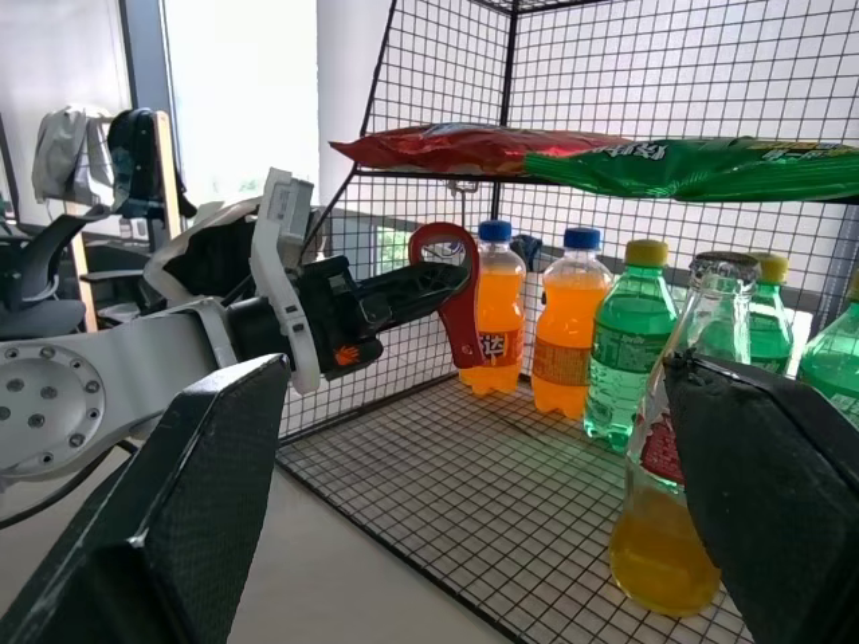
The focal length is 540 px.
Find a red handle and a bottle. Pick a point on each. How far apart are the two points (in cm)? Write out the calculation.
Red handle: pixel (458, 314), depth: about 34.2 cm
Bottle: pixel (636, 315), depth: about 37.0 cm
Difference in the image plane: about 12.7 cm
Depth difference = 37.0 - 34.2 = 2.8 cm
Straight-line distance = sqrt(difference in the image plane^2 + depth difference^2) = sqrt(12.7^2 + 2.8^2) = 13.0 cm
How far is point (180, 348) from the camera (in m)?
0.247
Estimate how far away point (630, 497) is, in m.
0.269
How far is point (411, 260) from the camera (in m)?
0.331
